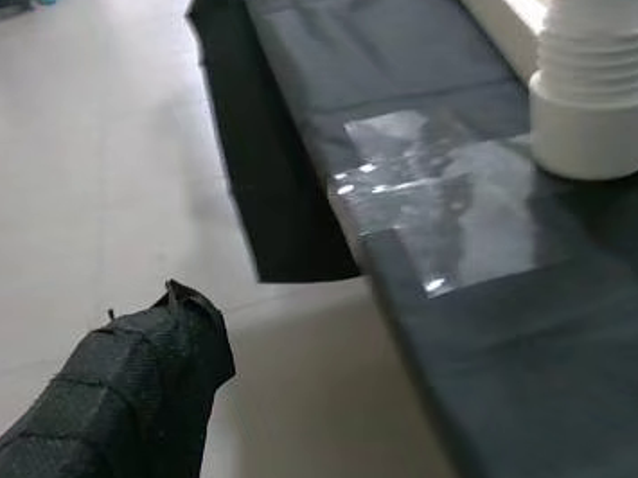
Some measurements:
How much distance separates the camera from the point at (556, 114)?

0.30 m

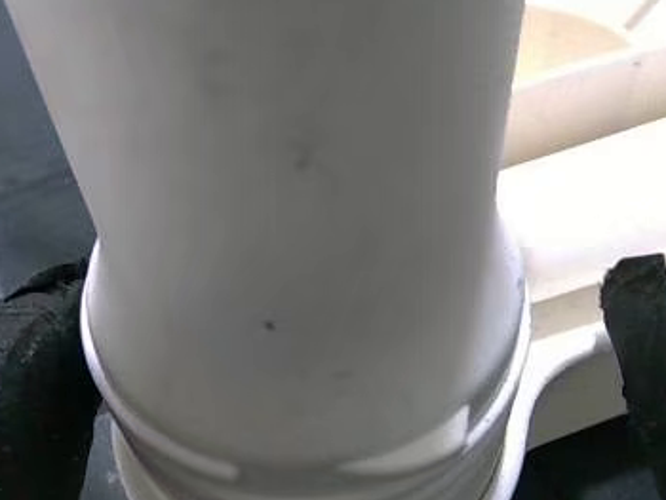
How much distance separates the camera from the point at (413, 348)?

0.07 m

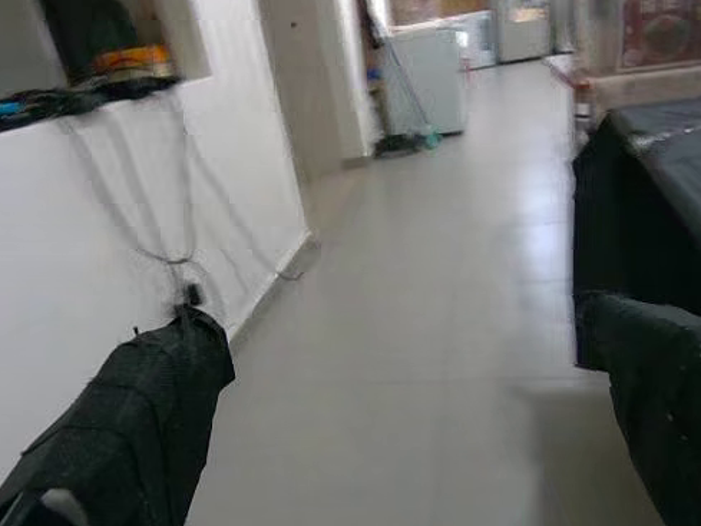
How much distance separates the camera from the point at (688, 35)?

1.20 m

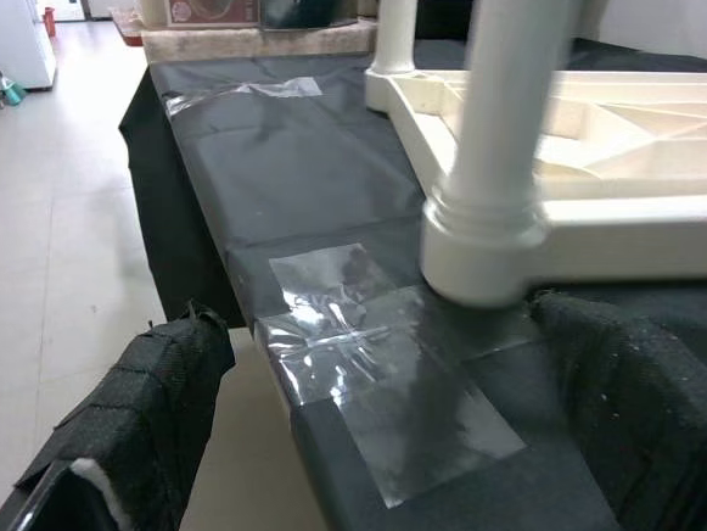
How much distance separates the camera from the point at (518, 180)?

0.23 m

